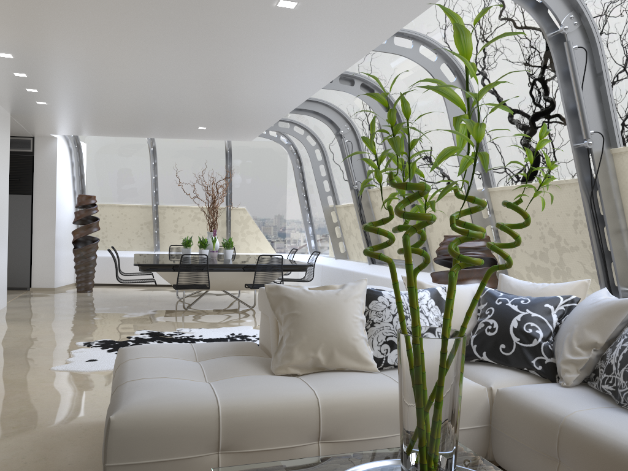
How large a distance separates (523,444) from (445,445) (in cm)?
123

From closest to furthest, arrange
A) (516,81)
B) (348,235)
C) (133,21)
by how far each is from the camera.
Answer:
(133,21), (516,81), (348,235)

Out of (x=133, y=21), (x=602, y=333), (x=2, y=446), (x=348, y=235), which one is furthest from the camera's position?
(x=348, y=235)

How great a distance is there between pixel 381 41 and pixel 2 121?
585 centimetres

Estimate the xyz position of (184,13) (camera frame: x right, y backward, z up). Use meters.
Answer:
(-1.00, -4.22, 1.72)

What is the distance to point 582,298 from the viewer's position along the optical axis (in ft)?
10.8

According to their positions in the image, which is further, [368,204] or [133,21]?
[368,204]

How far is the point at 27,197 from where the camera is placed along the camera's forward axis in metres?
10.2

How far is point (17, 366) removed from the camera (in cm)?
473

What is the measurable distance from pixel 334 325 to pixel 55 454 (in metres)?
1.65

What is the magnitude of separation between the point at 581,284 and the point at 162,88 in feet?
16.8

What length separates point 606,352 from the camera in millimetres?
2636

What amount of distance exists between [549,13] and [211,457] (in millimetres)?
4095

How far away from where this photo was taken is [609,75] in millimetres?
4109

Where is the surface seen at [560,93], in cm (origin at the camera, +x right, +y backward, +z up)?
(191, -420, 110)

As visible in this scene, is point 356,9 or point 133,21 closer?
point 356,9

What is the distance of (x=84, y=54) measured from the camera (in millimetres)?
5296

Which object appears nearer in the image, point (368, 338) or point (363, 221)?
point (368, 338)

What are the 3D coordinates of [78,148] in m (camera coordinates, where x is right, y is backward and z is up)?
(-4.82, -11.14, 1.79)

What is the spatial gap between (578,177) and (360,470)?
333cm

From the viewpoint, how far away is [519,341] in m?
3.00

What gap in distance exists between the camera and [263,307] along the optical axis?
3.56 meters

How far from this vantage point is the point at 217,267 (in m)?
7.48
